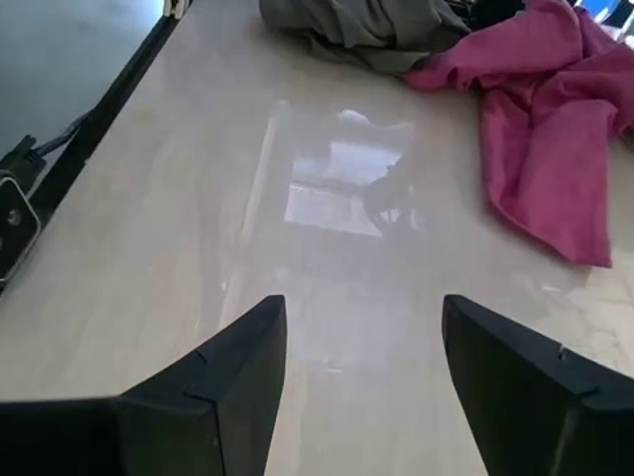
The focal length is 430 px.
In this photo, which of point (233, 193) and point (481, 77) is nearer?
point (233, 193)

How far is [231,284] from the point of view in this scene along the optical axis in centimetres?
26.1

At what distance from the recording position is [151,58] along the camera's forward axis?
389mm

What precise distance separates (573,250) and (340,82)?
0.26 m

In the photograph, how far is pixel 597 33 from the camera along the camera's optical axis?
0.43 meters

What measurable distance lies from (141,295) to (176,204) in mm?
72

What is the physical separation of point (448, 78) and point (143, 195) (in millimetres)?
321

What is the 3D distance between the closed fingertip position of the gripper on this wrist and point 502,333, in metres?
0.04

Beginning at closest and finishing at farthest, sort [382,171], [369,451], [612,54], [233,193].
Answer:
[369,451], [233,193], [382,171], [612,54]

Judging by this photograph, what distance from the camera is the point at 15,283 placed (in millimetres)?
237

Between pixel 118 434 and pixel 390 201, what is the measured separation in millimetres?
310

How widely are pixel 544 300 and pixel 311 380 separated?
18.1cm

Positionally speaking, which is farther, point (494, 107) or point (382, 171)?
point (494, 107)

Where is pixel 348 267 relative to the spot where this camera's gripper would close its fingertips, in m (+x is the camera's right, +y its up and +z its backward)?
(0.008, -0.001, -0.177)

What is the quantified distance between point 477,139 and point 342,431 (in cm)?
30.7

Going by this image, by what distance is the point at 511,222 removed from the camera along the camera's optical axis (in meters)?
0.34

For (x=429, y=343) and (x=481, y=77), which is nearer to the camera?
(x=429, y=343)

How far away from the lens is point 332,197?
0.32 m

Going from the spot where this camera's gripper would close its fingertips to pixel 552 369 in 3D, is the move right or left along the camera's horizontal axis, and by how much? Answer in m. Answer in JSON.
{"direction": "right", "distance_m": 0.024}

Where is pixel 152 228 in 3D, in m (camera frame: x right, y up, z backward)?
(-0.105, 0.006, -0.276)

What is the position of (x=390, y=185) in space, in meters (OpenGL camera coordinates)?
(0.059, 0.042, -0.344)

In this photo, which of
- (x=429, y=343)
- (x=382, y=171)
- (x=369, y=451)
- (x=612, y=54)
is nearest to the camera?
(x=369, y=451)

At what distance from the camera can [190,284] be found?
25.6cm

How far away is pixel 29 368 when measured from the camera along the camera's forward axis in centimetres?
21.2

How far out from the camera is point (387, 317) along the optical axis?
26.7 cm

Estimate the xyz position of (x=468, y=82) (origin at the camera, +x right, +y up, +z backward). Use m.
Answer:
(0.156, 0.160, -0.434)

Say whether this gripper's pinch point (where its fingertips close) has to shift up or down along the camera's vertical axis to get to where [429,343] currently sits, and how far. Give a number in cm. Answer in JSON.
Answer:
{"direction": "down", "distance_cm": 4.6}
